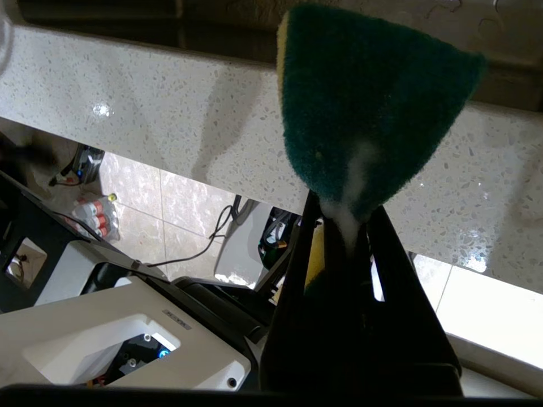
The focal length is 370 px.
- Which one is closer up, the point at 225,333 or the point at 83,50?
= point at 83,50
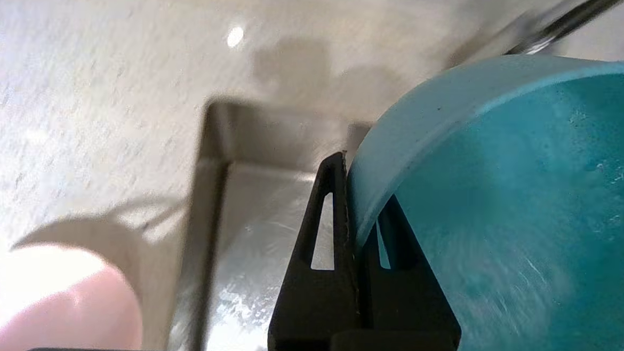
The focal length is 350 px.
- Which one is closer up, the point at 241,238 or the point at 4,139?
= point at 4,139
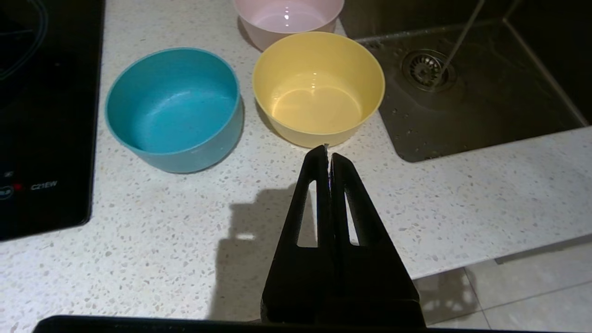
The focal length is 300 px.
- Which one is closer up, the point at 303,85 or the point at 258,272?
= point at 258,272
